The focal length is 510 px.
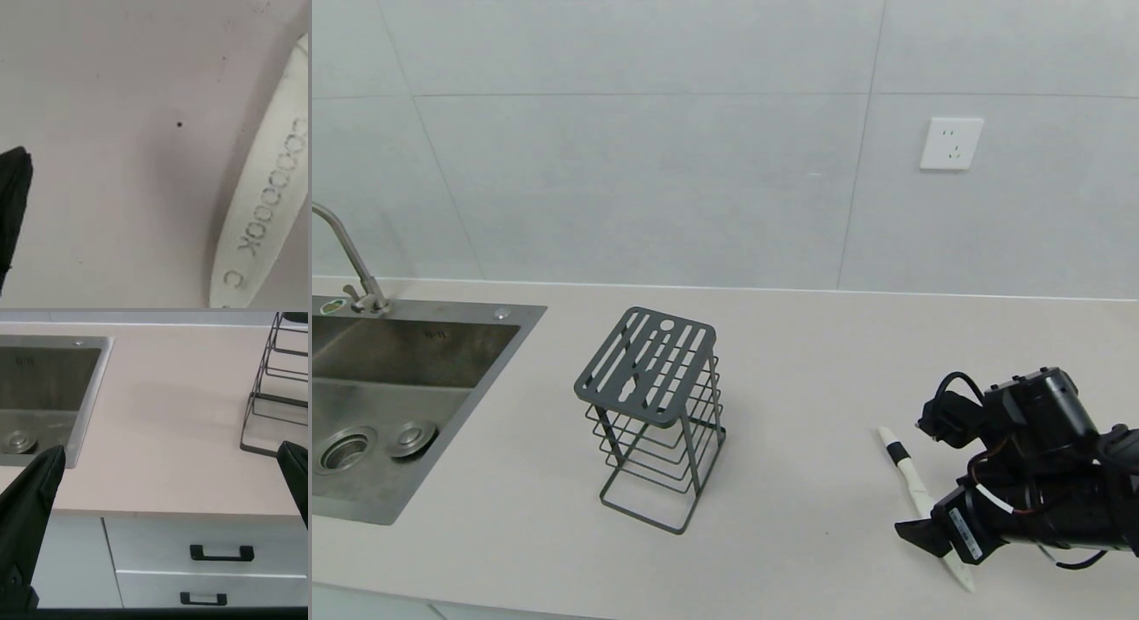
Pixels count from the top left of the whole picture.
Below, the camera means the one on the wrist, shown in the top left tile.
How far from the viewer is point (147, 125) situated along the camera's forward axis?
0.184m

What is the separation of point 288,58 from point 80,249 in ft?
0.336

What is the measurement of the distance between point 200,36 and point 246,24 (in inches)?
0.65

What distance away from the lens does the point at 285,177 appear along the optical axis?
0.595 ft

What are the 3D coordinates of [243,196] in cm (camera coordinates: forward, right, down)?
(18.3, 3.3, 1.6)

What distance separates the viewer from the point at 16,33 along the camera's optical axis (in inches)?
7.25

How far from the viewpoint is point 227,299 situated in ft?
0.612

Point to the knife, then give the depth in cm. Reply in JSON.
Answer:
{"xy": [281, 193], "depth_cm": 18.2}

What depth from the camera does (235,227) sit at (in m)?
0.184

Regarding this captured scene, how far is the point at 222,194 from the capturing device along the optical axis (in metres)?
0.184

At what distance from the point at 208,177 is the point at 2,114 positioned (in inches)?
3.05

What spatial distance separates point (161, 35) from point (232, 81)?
0.030 metres

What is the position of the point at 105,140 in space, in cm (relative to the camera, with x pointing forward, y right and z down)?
(18.5, -1.7, -0.5)

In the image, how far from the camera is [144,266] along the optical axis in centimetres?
18.8

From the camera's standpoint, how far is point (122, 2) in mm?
180
